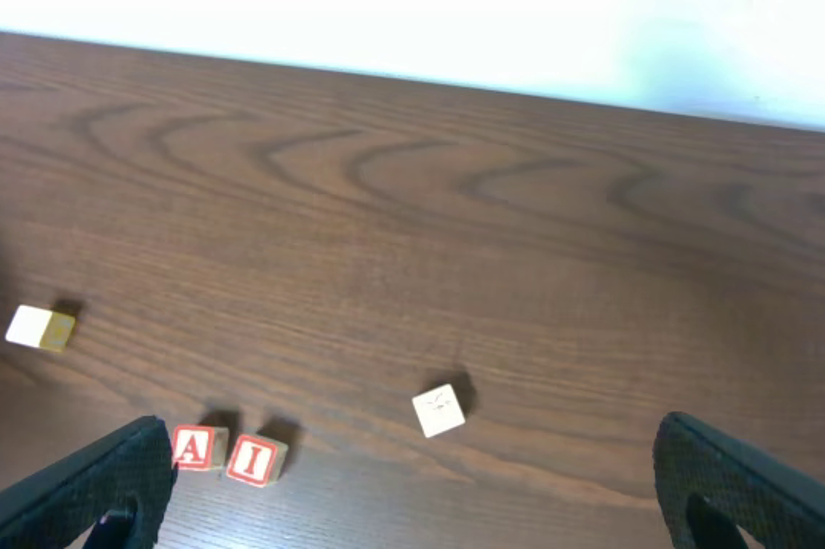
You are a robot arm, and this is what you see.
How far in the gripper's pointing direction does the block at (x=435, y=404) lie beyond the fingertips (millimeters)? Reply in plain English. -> For the fingertips to be even with the block at (x=435, y=404), the arm must advance 220mm.
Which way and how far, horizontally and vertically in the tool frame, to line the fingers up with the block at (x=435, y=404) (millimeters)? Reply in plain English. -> To line the gripper up with the block at (x=435, y=404) in its own frame, it should move 21mm to the right and 170mm down.
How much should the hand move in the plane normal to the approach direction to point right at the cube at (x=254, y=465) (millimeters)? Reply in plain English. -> The in-plane displacement from the gripper axis to the cube at (x=254, y=465) amounts to 111mm to the left and 207mm down.
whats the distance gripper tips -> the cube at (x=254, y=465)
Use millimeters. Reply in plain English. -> The gap between the jaw tips and the cube at (x=254, y=465) is about 306mm.
